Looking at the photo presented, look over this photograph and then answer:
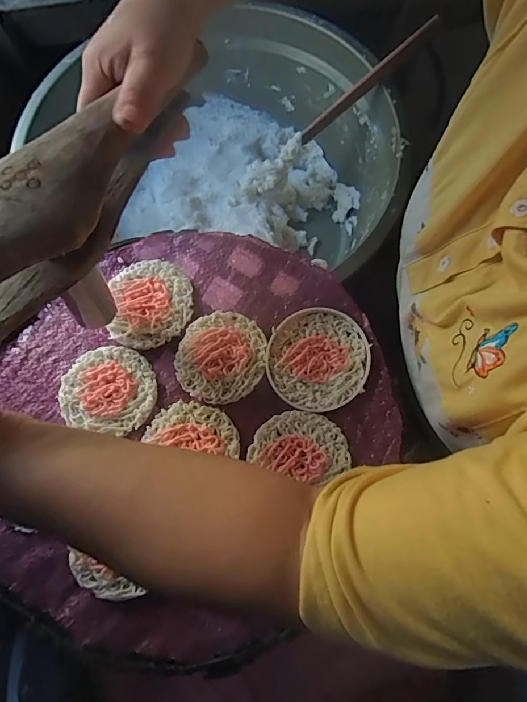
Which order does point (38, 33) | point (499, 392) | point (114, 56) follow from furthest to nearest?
point (38, 33), point (114, 56), point (499, 392)

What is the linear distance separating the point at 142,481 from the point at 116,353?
0.18m

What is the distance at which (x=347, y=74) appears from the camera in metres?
0.51

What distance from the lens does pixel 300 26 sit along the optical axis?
506mm

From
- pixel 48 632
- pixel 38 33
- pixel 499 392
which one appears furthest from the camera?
pixel 38 33

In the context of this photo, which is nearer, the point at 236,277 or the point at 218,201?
the point at 236,277

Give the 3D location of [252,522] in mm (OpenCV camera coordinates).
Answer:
(-6, 85, 208)

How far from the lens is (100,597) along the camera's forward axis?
1.021ft

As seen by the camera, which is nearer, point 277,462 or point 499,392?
point 499,392

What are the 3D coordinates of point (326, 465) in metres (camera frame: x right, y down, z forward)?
(0.050, 0.090, 0.333)

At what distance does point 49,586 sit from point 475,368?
13.35 inches

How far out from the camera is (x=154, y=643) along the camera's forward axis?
0.31 metres

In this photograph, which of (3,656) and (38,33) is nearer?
(3,656)

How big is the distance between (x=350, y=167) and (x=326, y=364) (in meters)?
0.34

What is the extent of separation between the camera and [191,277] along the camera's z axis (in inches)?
15.34

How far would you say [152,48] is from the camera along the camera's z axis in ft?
0.84

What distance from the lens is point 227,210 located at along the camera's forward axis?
22.04 inches

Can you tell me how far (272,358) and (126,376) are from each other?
0.12 m

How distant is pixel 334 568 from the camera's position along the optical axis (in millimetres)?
184

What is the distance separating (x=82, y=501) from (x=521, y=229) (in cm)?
27.0

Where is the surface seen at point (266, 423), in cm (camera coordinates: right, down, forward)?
(0.3, 6.0, 34.9)

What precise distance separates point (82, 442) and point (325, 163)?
533mm

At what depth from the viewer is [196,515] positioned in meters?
0.21
